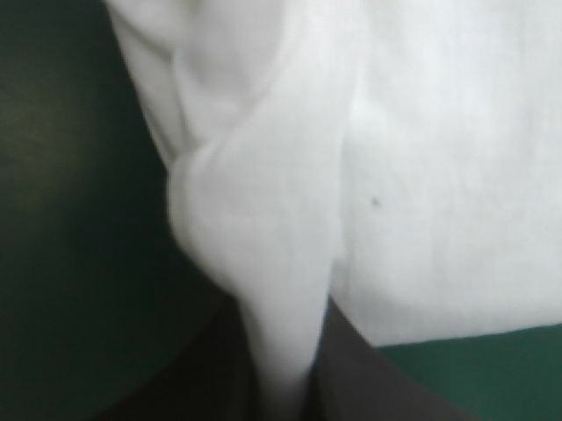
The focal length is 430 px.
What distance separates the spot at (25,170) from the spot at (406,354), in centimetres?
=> They're about 10.7 centimetres apart.
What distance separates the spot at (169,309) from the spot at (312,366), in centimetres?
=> They're about 4.9 centimetres apart.
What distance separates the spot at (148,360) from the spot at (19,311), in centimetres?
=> They're about 3.4 centimetres apart.
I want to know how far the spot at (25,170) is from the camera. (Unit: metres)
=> Estimated at 0.095 metres.
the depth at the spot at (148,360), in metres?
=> It's 0.116 metres away.
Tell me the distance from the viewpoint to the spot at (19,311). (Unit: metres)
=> I'd say 0.108 metres.
